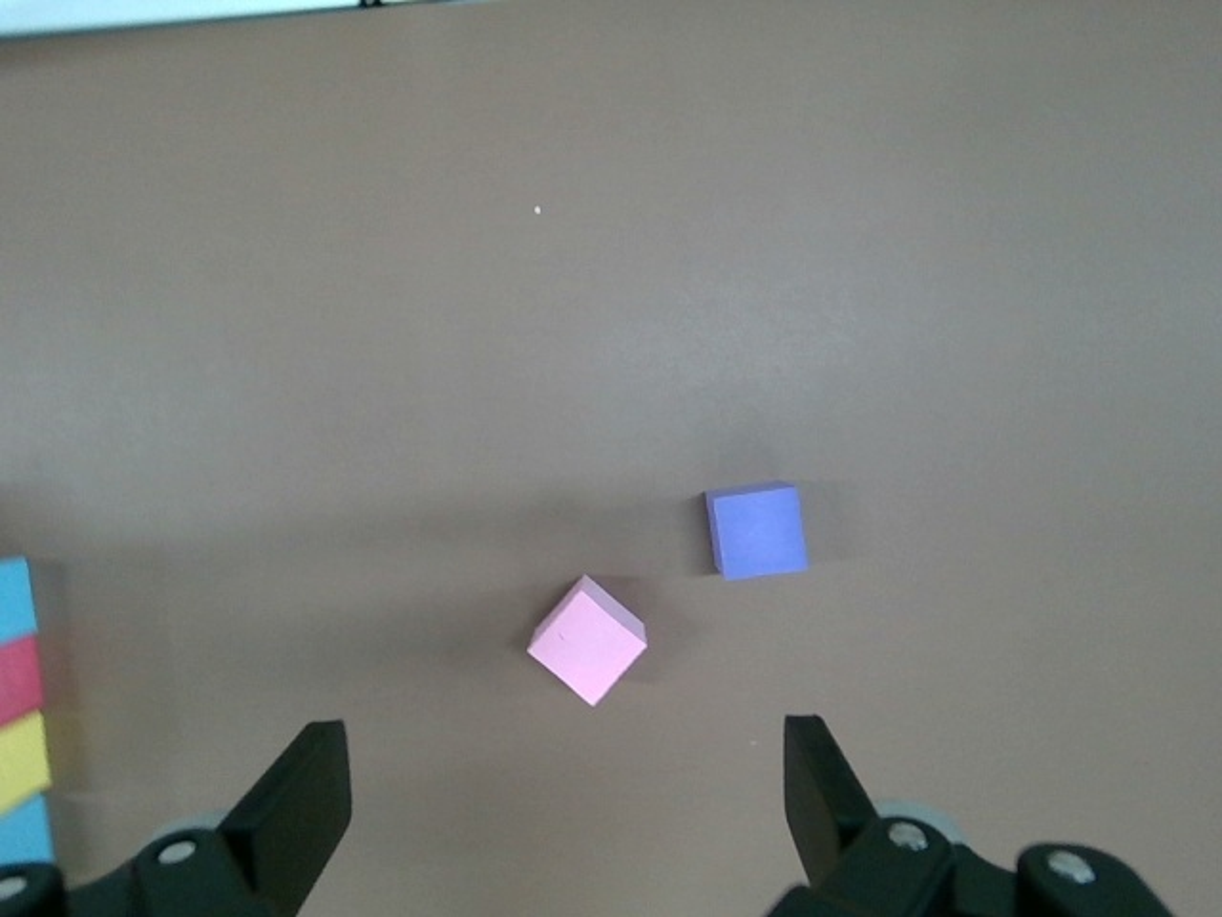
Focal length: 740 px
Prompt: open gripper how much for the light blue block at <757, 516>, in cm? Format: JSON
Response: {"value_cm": 6.1}

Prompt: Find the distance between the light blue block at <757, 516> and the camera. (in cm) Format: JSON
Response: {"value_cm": 51.7}

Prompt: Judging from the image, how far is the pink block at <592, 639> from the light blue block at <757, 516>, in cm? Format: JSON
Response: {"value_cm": 14.5}

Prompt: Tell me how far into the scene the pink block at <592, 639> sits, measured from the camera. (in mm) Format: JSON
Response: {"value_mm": 526}

